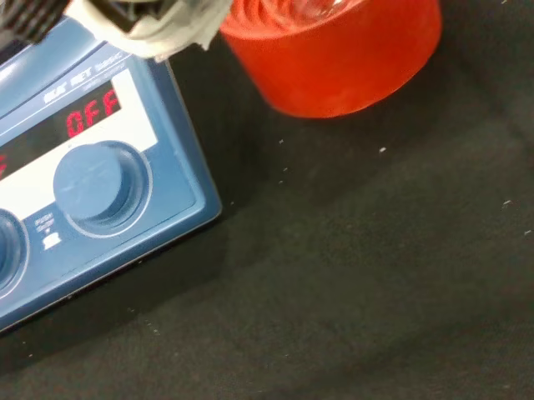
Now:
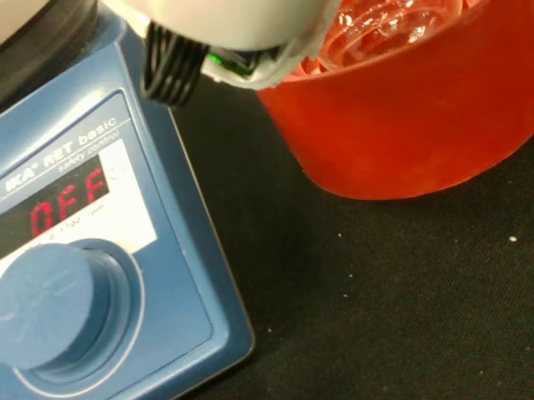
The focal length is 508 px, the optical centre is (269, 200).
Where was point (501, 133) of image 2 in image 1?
[388, 77]
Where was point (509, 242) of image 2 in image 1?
[380, 151]
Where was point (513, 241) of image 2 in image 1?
[382, 150]
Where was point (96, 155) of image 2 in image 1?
[109, 80]
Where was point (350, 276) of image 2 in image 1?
[286, 169]
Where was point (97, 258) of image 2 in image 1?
[120, 153]
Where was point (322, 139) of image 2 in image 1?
[270, 75]
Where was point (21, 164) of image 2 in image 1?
[54, 82]
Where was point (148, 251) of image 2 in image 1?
[153, 150]
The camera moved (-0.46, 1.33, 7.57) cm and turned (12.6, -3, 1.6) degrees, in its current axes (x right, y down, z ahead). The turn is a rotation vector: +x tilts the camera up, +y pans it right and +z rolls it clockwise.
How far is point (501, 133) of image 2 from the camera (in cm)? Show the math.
In image 1: (388, 77)
Lens distortion: small
Corrected for the turn = (388, 77) rotated by (-12.6, 3, -1.6) degrees = (411, 187)
Parallax in x = 411 - 501 = -90 px
Pixels from centre = 411 - 269 = 142 px
Depth = (focal length * move right - pixels from centre * move ahead) / parallax = (508 * (-0.46) - 142 * 7.57) / (-90) = (-233.68 - 1074.94) / (-90) = -1308.62 / (-90) = 14.5 cm
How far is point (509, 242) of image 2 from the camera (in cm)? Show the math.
In image 1: (380, 151)
Lens distortion: small
Corrected for the turn = (380, 151) rotated by (-12.6, 3, -1.6) degrees = (409, 260)
Parallax in x = 409 - 509 = -100 px
Pixels from centre = 409 - 269 = 140 px
Depth = (focal length * move right - pixels from centre * move ahead) / parallax = (508 * (-0.46) - 140 * 7.57) / (-100) = (-233.68 - 1059.8) / (-100) = -1293.48 / (-100) = 12.9 cm
